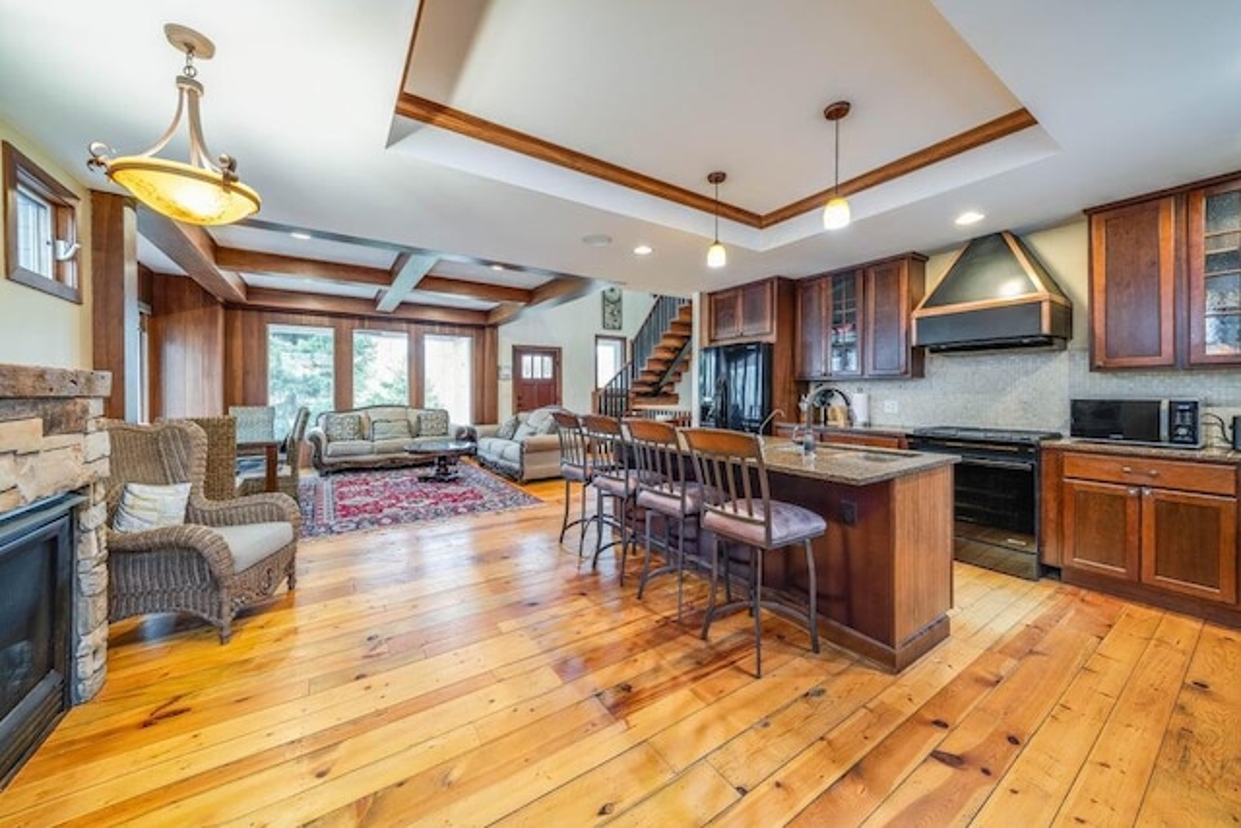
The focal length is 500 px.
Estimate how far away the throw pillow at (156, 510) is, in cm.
242.4
